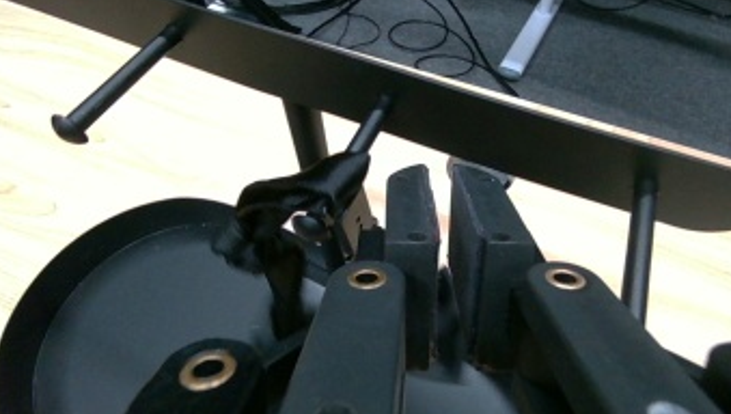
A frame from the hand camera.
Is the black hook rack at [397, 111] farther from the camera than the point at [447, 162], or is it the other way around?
the point at [447, 162]
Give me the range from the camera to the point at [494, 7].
around 152 centimeters
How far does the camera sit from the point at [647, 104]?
around 124 centimeters
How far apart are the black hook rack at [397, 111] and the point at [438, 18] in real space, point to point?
around 152 centimeters
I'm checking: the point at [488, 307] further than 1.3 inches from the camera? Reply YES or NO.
YES
